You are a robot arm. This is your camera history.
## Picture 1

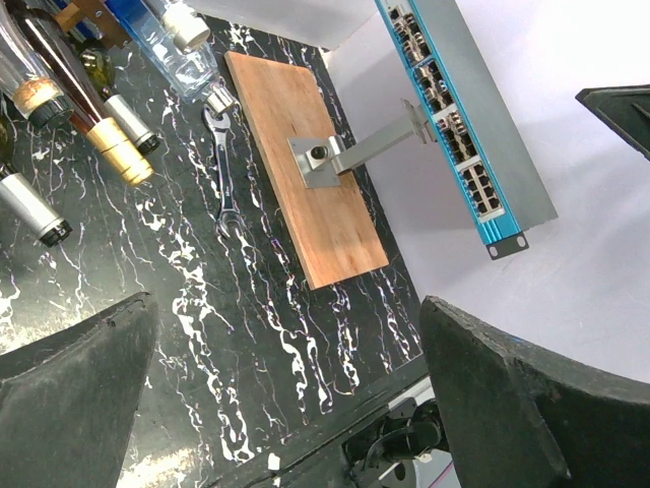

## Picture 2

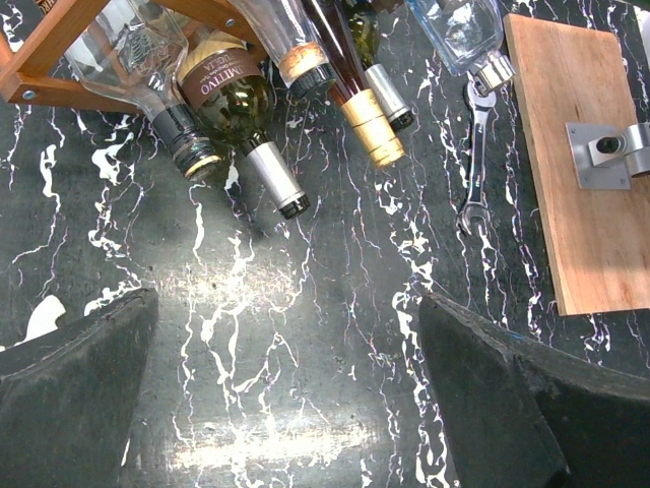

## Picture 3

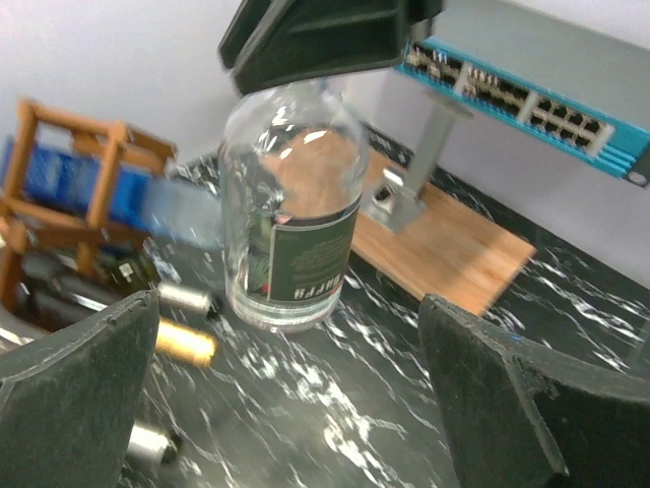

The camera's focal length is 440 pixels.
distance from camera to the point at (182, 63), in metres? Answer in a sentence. It's roughly 0.655 m from the lens.
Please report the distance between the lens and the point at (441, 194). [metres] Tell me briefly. Maybe 0.786 m.
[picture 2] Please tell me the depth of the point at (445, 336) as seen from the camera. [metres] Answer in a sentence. It's roughly 0.128 m from the lens.
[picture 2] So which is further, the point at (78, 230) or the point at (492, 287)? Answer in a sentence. The point at (492, 287) is the farther one.
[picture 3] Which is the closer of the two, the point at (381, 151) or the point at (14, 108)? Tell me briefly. The point at (14, 108).
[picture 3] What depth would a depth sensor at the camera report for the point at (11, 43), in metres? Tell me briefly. Somewhere near 0.471 m.
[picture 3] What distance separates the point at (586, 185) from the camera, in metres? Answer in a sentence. It's about 0.728 m away.
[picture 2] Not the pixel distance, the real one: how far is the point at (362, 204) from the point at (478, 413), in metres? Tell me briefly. 0.421 m or so.
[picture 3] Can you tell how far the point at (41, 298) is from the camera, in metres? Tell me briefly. About 0.370 m.
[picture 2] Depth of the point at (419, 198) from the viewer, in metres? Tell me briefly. Looks like 0.549 m.
